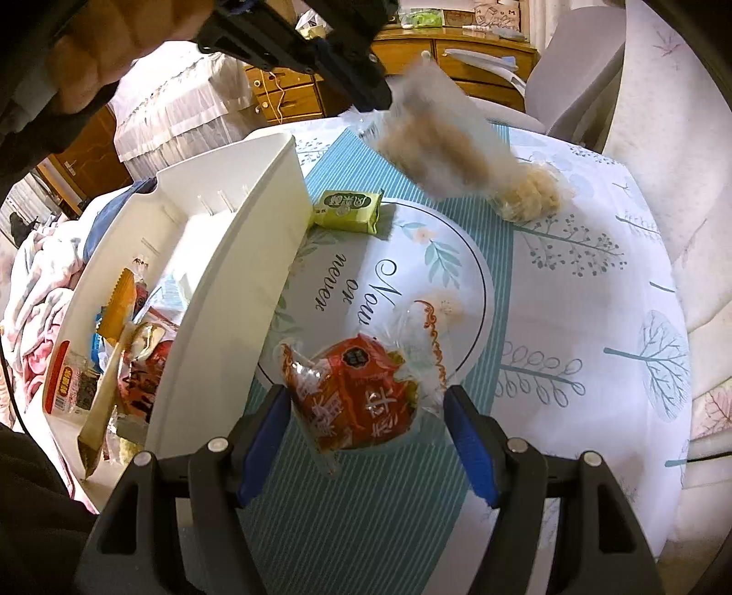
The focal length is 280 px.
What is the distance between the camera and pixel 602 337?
158mm

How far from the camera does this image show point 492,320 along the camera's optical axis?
7.18 inches

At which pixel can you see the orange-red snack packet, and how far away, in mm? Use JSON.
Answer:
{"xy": [357, 394], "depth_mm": 102}

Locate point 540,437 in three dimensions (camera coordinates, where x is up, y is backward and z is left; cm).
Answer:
(-7.8, -14.2, -11.0)

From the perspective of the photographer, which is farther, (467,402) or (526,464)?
(467,402)

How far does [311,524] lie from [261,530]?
41mm

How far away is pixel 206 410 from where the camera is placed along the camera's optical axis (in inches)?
5.57

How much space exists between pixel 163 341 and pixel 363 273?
156mm

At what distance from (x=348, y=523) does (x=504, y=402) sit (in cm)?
12.5

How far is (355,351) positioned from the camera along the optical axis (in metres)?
0.11

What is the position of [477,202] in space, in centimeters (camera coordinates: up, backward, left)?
(10.5, -23.2, -10.3)

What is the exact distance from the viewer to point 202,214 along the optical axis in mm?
294

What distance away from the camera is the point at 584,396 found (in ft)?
0.47

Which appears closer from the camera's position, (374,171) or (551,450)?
(551,450)

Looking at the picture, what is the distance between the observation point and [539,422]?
146 millimetres

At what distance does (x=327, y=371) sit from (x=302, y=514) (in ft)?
0.39

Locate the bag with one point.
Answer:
(444, 142)

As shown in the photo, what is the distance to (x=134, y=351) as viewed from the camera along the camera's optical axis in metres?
0.14

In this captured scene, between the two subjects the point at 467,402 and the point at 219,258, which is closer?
the point at 467,402
